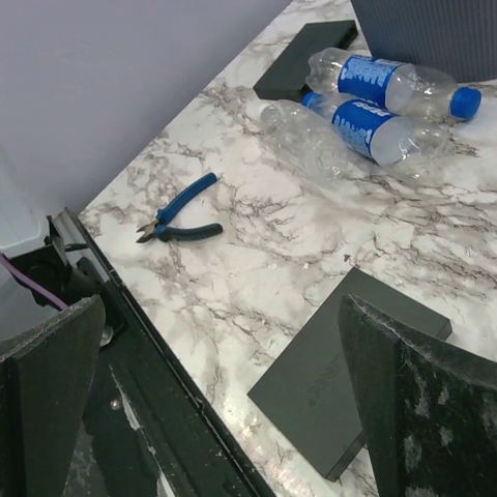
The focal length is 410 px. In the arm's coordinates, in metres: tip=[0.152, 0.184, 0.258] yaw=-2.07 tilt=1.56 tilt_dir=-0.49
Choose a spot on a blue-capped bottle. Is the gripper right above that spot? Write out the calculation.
Blue-capped bottle: at (399, 87)
Spot straight below the gripper: (378, 450)
Gap right in the picture ~ 0.119 m
Gap up in the picture ~ 0.363 m
Picture right, in the arm's axes = (cos(yaw), sin(yaw)) = (cos(-2.07), sin(-2.07)) = (-0.479, -0.878)
Picture up, in the arm's axes = (-sin(yaw), cos(yaw)) = (0.878, -0.479)
Move = gap right * picture right + gap up * picture up = 0.119 * (-0.479, -0.878) + 0.363 * (0.878, -0.479) = (0.262, -0.278) m
Target = tip + move = (0.152, 0.184) + (0.262, -0.278) = (0.414, -0.094) m
Distance to move = sqrt(0.262**2 + (-0.278)**2) = 0.382 m
Lined up (within 0.02 m)? 0.382 >= 0.02, so no
